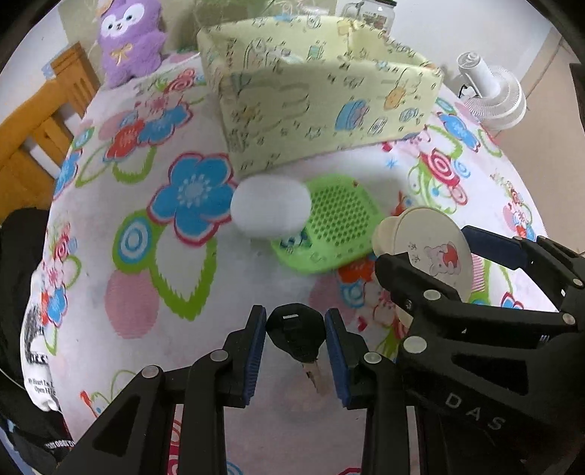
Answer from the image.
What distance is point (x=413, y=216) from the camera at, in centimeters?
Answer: The depth is 12.8 cm.
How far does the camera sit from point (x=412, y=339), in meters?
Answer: 0.060 m from the camera.
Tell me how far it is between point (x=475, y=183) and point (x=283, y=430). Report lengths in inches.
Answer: Around 12.8 in.
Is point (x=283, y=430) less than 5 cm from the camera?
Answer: no
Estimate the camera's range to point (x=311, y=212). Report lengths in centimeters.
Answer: Roughly 17.2 cm from the viewpoint.
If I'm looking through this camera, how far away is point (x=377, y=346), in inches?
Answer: Looks like 5.6 in.
